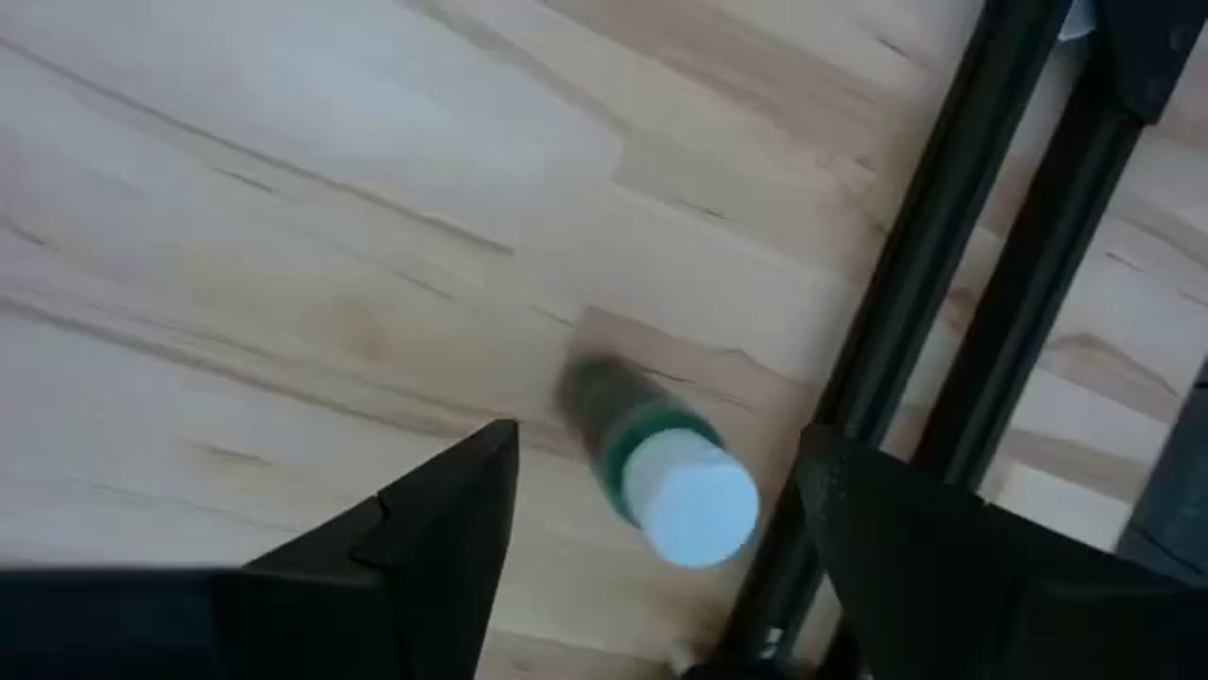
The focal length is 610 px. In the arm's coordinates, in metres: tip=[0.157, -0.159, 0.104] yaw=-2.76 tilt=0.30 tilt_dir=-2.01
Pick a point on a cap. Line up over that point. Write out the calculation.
Cap: pixel (689, 490)
Where the gripper would land: (563, 345)
Gap right in the image ≈ 0.014 m
Gap up in the image ≈ -0.017 m
Image right, in the arm's axes = (cos(yaw), sin(yaw)) = (cos(-2.76), sin(-2.76)) = (-0.928, -0.372)
Image up, in the arm's axes = (-sin(yaw), cos(yaw)) = (0.372, -0.928)
Move = gap right × image right + gap up × image up = 0.014 × (-0.928, -0.372) + (-0.017) × (0.372, -0.928) = (-0.019, 0.011) m
Goal = tip + move = (0.157, -0.159) + (-0.019, 0.011) = (0.138, -0.148) m
Distance to move = √((-0.019)² + 0.011²) = 0.022 m
Lined up before the move (within 0.02 m)? 0.022 ≥ 0.02, so no
